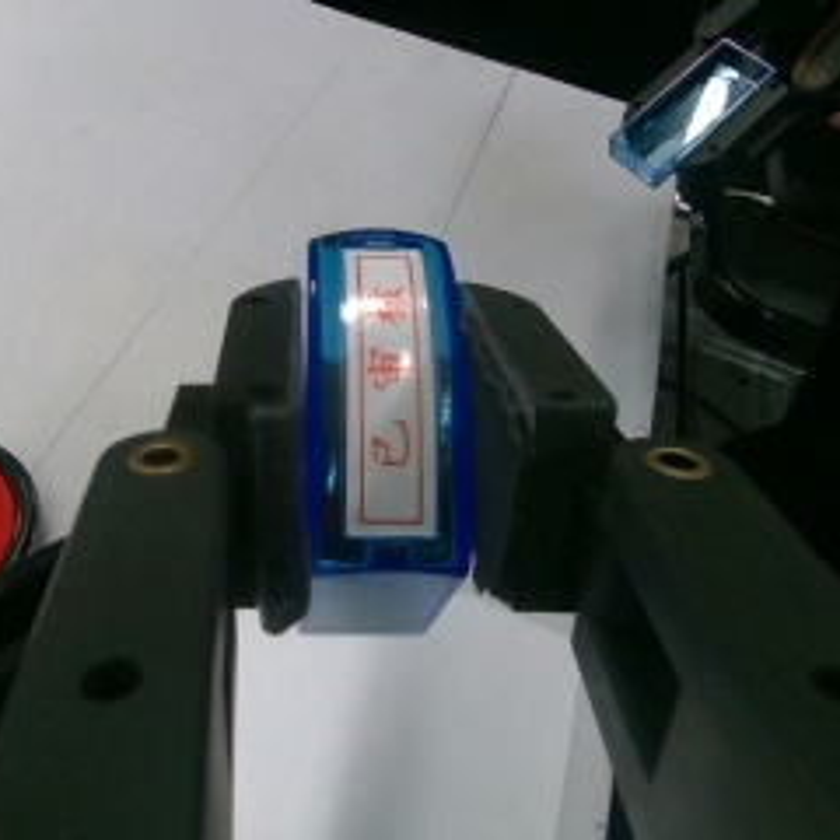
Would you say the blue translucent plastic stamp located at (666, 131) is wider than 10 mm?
yes

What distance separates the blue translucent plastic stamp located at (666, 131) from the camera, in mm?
252

